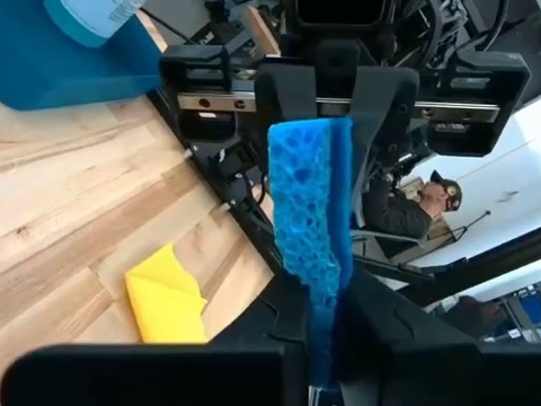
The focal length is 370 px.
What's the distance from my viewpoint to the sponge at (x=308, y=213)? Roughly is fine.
0.08 m
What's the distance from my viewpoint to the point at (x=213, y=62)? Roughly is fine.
0.19 m
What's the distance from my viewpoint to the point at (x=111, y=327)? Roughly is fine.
0.35 m
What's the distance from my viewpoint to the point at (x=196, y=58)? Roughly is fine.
0.19 m
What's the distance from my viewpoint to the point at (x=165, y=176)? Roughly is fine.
0.54 m
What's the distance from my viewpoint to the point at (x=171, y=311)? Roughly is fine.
0.40 m
